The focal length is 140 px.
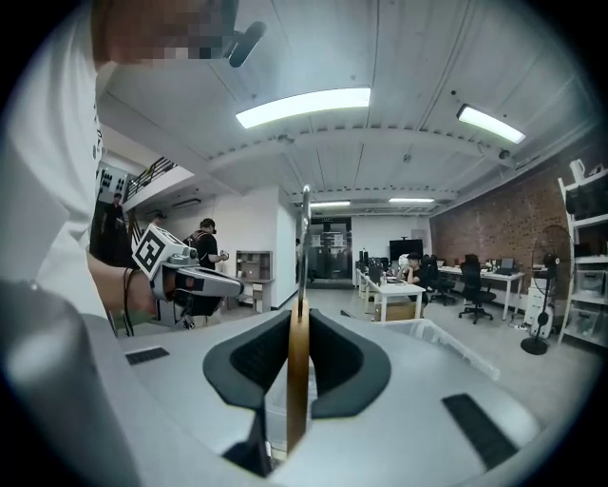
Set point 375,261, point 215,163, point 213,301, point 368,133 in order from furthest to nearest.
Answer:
1. point 375,261
2. point 215,163
3. point 368,133
4. point 213,301

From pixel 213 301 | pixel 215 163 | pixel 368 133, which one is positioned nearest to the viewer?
pixel 213 301

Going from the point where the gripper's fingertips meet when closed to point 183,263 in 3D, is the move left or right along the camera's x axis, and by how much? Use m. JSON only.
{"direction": "left", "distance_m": 0.212}

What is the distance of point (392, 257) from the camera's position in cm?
440.1

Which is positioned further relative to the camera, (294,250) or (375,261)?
(294,250)

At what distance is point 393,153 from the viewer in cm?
198.4

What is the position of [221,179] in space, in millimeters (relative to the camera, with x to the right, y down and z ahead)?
(-1691, -1247, 2600)

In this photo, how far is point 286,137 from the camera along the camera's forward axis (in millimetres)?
1413

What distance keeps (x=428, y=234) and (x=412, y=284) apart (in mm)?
3791

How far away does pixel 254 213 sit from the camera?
3250mm

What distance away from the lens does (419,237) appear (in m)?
4.29

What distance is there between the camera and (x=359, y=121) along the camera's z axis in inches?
57.13

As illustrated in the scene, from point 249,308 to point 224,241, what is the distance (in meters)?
1.74

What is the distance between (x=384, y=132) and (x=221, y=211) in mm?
3877

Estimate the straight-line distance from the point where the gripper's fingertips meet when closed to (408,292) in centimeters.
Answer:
206.4

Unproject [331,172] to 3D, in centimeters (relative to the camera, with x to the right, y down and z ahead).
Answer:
(56.2, -138.1, 277.0)

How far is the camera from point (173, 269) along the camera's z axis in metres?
0.19

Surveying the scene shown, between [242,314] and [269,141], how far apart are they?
10.186ft

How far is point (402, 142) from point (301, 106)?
4.813 feet

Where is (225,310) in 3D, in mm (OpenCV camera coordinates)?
(-1641, 1489, 2617)

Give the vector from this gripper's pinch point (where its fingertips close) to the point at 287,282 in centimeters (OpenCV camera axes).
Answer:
(-41.6, 103.7, 348.6)

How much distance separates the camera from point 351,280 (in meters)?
4.80

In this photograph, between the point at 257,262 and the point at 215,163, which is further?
the point at 257,262

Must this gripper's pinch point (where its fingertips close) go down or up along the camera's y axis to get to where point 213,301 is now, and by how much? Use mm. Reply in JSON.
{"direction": "down", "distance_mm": 60}

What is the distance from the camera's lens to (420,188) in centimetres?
308.2

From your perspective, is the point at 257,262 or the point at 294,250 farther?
the point at 294,250

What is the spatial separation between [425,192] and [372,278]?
303.7cm
